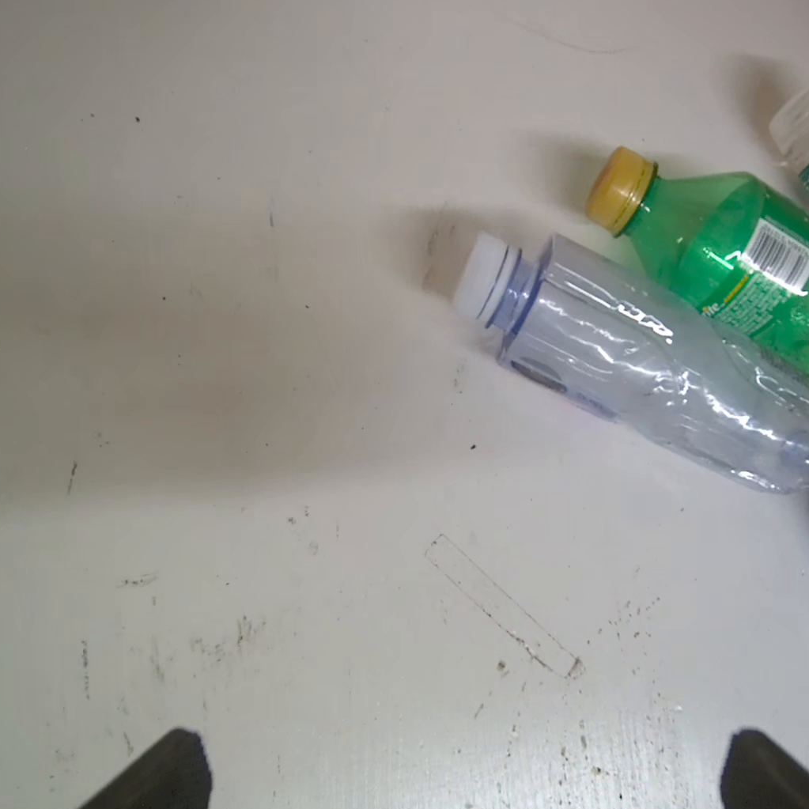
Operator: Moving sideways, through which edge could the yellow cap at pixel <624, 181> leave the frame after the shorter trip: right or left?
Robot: right
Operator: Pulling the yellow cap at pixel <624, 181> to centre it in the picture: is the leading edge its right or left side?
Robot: left
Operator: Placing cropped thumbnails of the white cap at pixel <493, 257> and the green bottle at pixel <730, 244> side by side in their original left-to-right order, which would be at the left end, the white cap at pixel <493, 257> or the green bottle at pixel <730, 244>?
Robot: the white cap
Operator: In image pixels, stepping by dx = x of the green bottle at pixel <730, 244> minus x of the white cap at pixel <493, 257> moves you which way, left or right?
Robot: right
